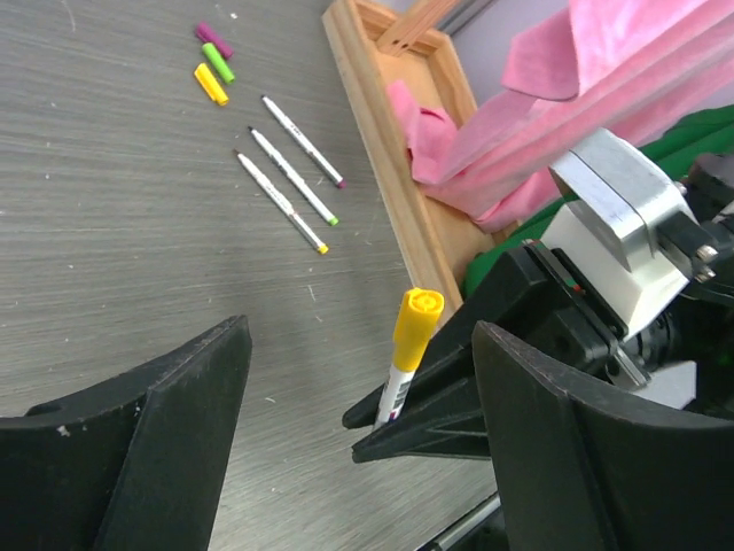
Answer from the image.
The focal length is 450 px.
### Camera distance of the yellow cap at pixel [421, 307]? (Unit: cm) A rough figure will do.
15 cm

